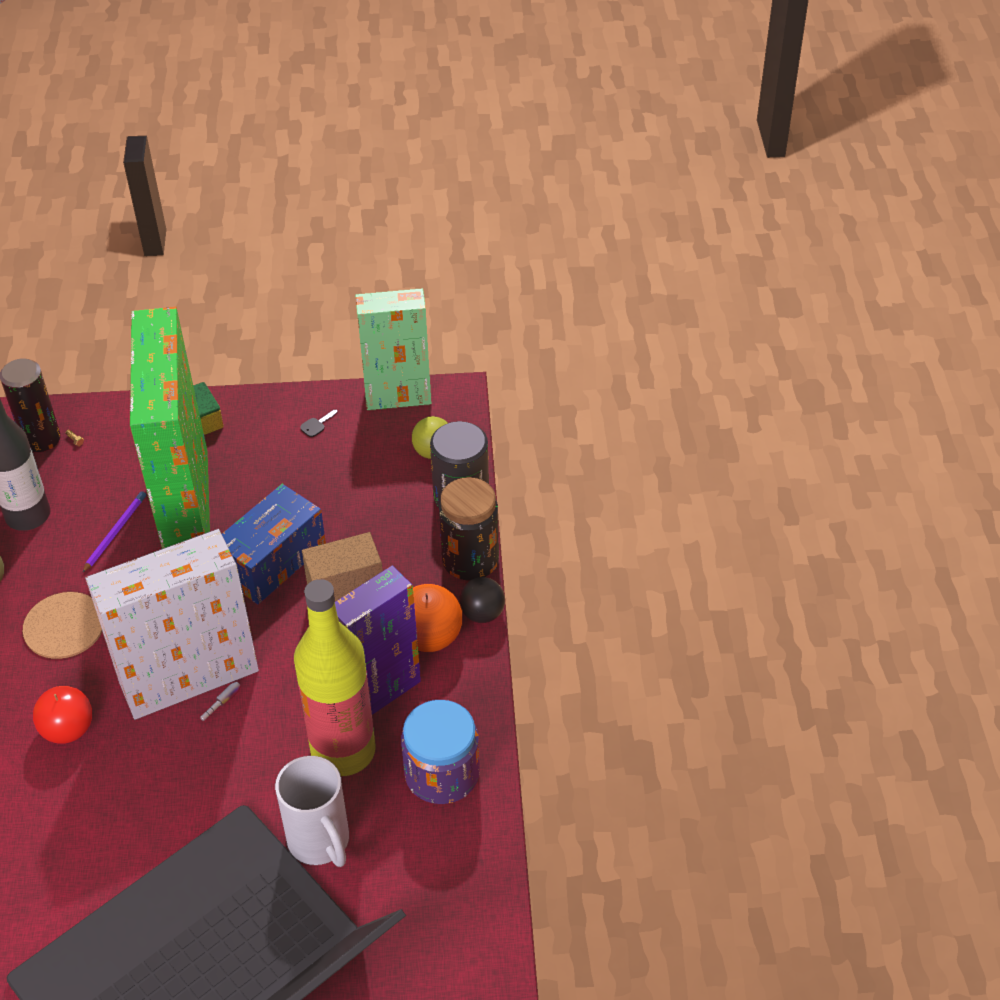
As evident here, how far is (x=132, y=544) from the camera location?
84.12 inches

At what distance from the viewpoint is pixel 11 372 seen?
7.074 feet

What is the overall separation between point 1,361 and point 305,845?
2.136 m

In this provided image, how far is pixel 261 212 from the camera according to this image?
3.948 m

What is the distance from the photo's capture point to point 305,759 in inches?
70.47

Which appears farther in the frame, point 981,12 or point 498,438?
point 981,12

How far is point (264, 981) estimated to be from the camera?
5.670ft

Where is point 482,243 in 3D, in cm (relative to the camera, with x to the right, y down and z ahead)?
(-4.1, -60.2, 386.5)

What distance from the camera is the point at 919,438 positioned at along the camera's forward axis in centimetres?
344.3

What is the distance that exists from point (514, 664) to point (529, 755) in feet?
0.656

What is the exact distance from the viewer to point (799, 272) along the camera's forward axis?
378.7cm

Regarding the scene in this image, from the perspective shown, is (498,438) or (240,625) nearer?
(240,625)

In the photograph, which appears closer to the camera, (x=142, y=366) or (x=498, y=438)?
(x=142, y=366)

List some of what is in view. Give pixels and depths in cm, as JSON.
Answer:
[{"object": "plug", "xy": [222, 699], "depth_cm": 196.2}, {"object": "coaster", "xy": [62, 625], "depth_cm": 204.7}]

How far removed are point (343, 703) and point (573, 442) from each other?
5.622ft

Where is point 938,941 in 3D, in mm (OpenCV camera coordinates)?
(720, 725, 2704)

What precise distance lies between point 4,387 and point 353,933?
0.890m

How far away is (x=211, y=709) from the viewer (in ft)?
6.419
